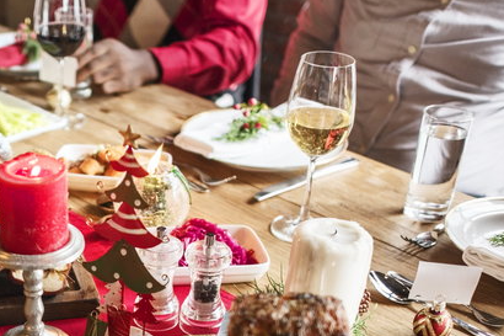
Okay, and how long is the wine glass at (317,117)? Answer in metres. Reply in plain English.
I'd guess 0.220m.
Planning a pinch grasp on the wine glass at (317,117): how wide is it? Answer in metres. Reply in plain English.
Close to 0.073m.
